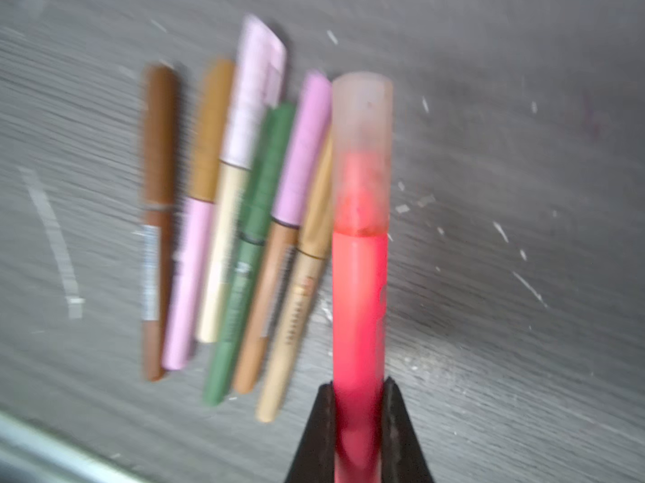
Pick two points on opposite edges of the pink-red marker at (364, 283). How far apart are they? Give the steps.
Physical size ≈ 1.4 cm
Edges: (333, 283), (386, 283)
Size in pixels = 386 − 333 = 53 px
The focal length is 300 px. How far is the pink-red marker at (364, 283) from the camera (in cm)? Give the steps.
Depth = focal length × physical size ÷ size in pixels = 300 × 1.4 ÷ 53 = 7.9 cm
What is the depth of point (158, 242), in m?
0.143
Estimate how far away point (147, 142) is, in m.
0.137
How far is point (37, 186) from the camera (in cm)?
15.9
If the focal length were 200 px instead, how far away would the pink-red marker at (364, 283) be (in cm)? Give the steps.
Depth = focal length × physical size ÷ size in pixels = 200 × 1.4 ÷ 53 = 5.3 cm
